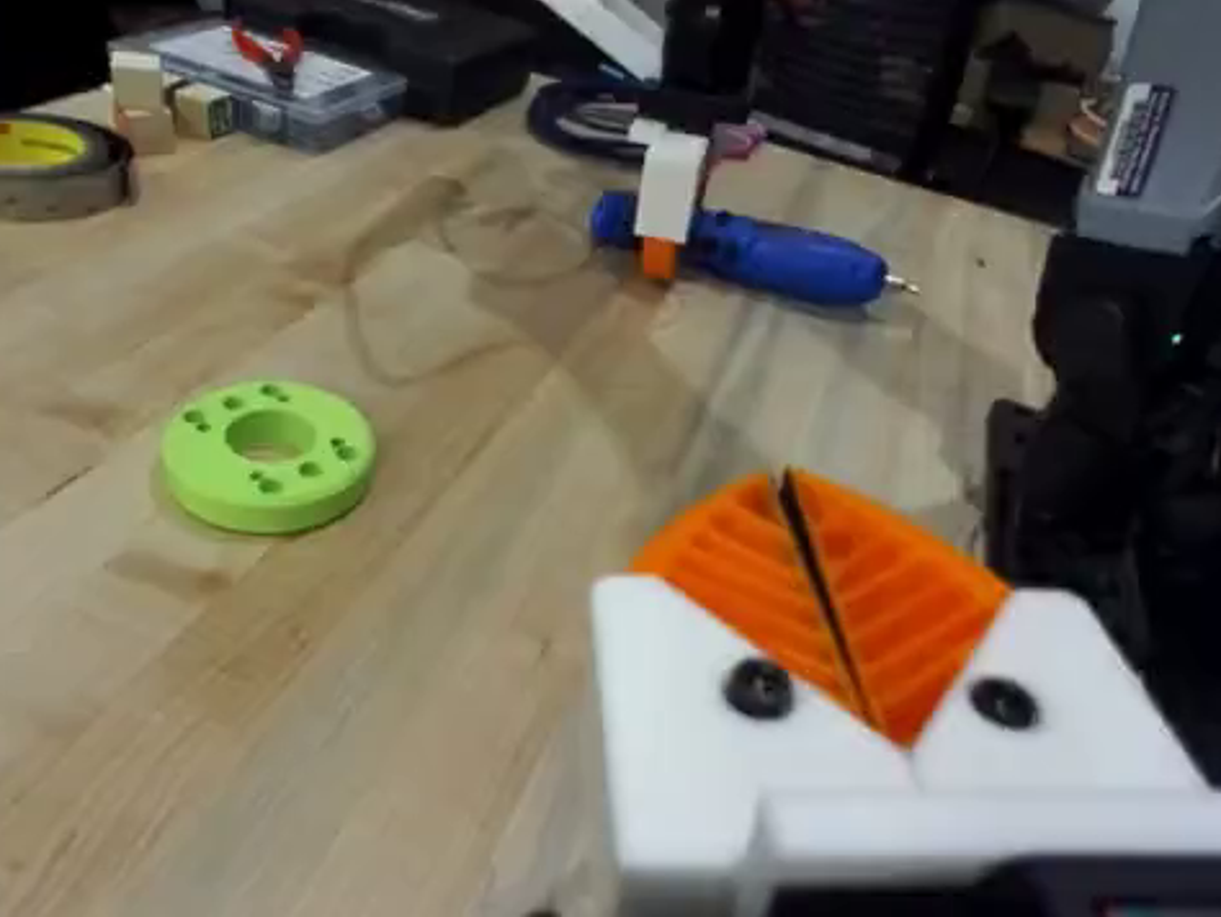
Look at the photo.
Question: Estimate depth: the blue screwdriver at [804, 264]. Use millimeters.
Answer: Close to 625 mm.

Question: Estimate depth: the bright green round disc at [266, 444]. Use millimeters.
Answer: Close to 423 mm.

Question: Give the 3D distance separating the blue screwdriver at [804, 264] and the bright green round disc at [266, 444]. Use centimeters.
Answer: About 38.0 cm apart.

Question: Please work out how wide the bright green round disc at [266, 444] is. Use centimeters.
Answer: Around 8.5 cm across.

